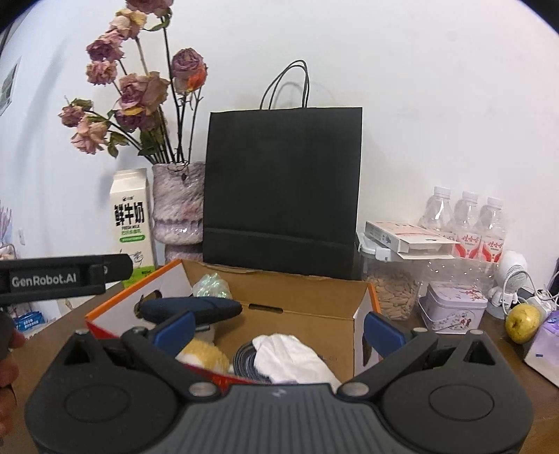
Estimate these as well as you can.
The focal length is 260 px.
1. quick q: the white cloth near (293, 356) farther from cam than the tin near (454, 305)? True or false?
False.
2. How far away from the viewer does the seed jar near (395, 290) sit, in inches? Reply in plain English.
The seed jar near (395, 290) sits 14.8 in from the camera.
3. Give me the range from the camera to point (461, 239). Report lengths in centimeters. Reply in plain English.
From the lens, point (461, 239) is about 37.8 cm away.
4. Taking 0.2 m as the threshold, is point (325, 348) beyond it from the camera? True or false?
True.
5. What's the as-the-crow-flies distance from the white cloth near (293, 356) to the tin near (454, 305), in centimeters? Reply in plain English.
Going straight from the white cloth near (293, 356) to the tin near (454, 305) covers 26.3 cm.
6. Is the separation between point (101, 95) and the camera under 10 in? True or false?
False.
